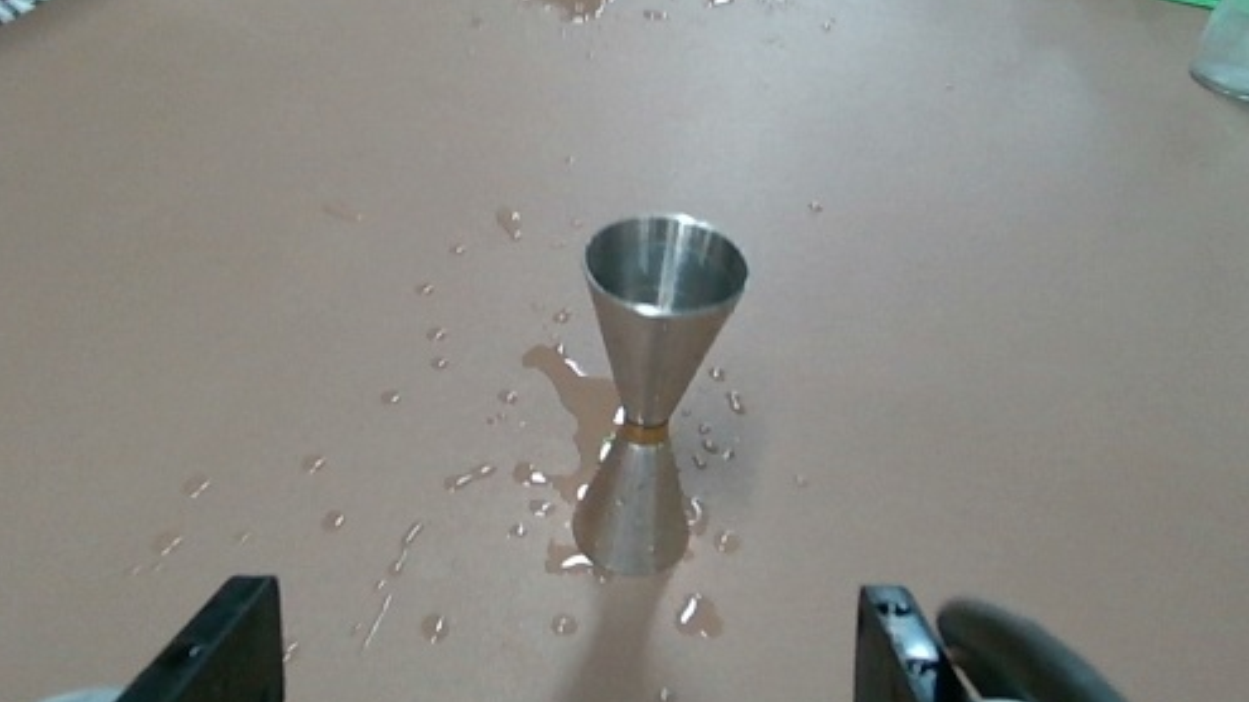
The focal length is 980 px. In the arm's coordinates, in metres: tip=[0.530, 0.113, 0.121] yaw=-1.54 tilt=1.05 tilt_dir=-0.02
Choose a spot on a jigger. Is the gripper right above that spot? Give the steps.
Jigger: pixel (664, 276)
Going straight down, the gripper lands: below the picture
Error right in the picture ≈ 0.023 m
Error up in the picture ≈ 0.137 m
Picture right, in the arm's axes = (cos(yaw), sin(yaw)) = (cos(-1.54), sin(-1.54)) = (0.031, -1.000)
Picture up, in the arm's axes = (-sin(yaw), cos(yaw)) = (1.000, 0.031)
Move = error right × picture right + error up × picture up = 0.023 × (0.031, -1.000) + 0.137 × (1.000, 0.031) = (0.138, -0.019) m
Goal = tip + move = (0.530, 0.113) + (0.138, -0.019) = (0.668, 0.094) m
Distance to move = √(0.138² + (-0.019)²) = 0.139 m
Lined up (within 0.02 m)? 0.139 ≥ 0.02, so no
